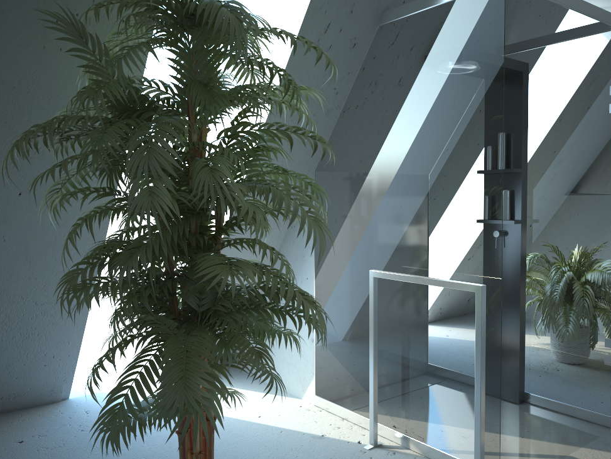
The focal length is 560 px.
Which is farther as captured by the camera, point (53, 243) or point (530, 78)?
point (530, 78)

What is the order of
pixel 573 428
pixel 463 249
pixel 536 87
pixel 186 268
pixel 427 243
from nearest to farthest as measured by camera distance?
pixel 186 268
pixel 463 249
pixel 427 243
pixel 573 428
pixel 536 87

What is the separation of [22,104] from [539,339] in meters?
2.88

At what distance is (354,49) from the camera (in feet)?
9.09

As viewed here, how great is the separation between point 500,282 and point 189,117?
1.38 meters

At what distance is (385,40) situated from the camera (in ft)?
8.90

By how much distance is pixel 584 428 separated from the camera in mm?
2914

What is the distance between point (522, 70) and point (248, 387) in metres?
2.53

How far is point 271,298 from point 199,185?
0.38 m

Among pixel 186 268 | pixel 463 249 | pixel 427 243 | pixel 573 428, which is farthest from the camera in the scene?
pixel 573 428

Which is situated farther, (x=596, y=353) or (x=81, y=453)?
(x=596, y=353)

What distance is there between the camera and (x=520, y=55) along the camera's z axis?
3.23 meters

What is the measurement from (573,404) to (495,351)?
1139 millimetres

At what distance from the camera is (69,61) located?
211 centimetres

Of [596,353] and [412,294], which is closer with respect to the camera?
[412,294]

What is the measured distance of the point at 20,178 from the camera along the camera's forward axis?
232 centimetres

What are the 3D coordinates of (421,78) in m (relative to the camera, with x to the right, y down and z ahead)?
(0.53, -0.69, 2.54)

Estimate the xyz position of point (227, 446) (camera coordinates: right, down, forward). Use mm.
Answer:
(-380, 1059, 2728)

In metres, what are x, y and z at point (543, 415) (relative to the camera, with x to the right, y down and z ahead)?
(1.32, 1.03, 3.10)

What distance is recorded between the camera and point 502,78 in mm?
2217

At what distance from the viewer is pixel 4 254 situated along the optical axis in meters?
2.51

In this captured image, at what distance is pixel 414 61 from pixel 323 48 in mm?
439

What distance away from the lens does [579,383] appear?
9.96 ft
